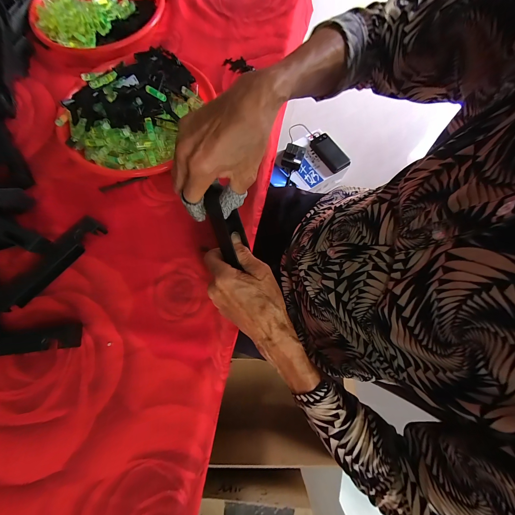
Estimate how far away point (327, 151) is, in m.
0.81
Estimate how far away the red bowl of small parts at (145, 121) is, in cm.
37.3
